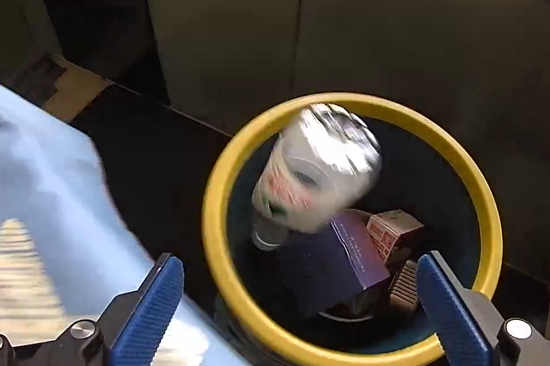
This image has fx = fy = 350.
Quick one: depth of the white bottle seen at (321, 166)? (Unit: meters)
0.231 m.

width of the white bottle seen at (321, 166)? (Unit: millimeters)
68 mm.

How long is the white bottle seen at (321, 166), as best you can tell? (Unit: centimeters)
11.0 cm.

